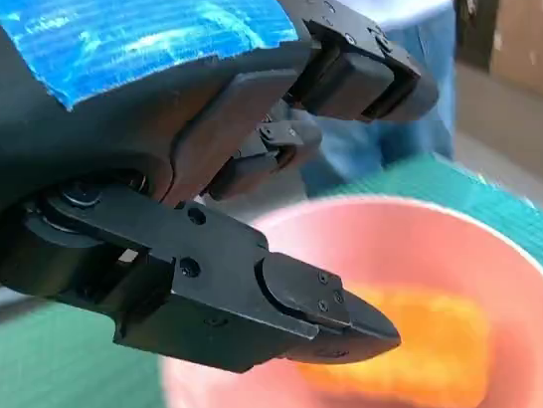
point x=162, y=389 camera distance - 28.2 centimetres
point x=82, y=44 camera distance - 5.4 centimetres
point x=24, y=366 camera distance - 32.2 centimetres
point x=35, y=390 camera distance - 30.1 centimetres
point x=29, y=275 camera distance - 6.2 centimetres
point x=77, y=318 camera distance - 35.8 centimetres
